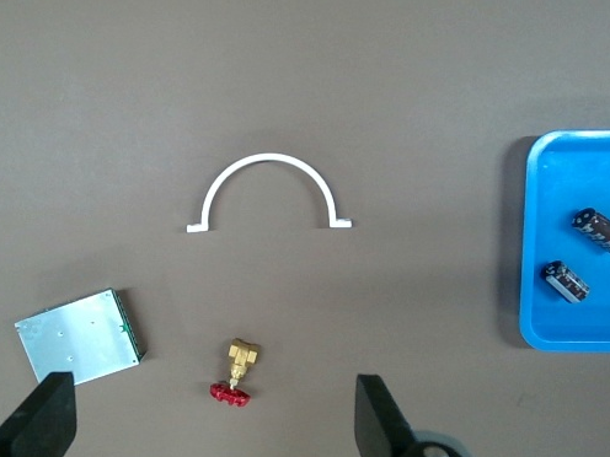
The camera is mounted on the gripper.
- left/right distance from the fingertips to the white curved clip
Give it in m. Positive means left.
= 0.049
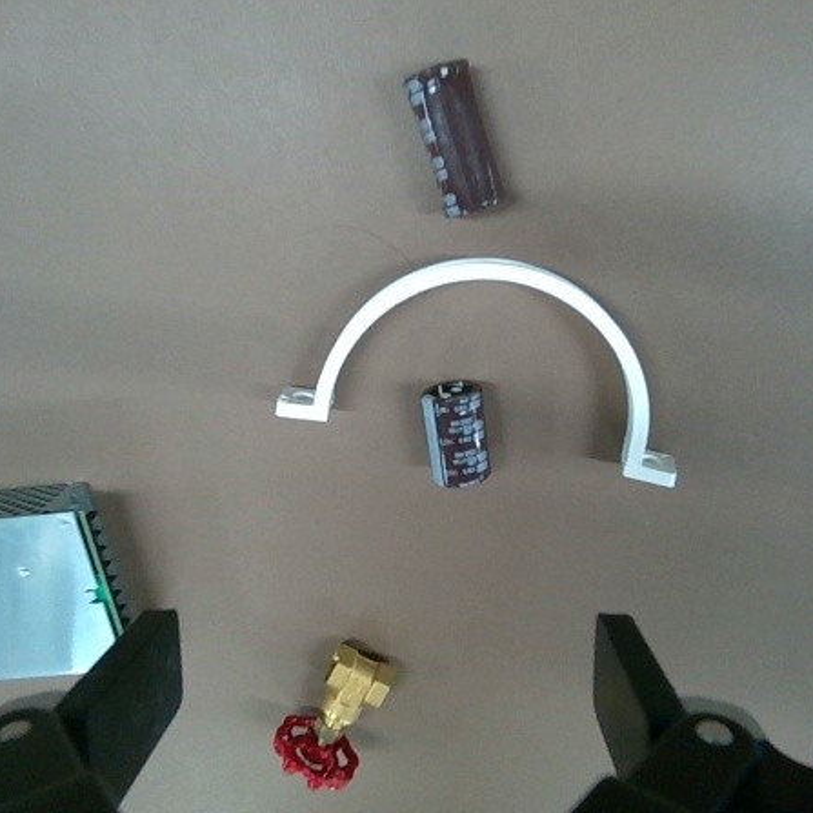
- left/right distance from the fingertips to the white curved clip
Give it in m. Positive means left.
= 0.049
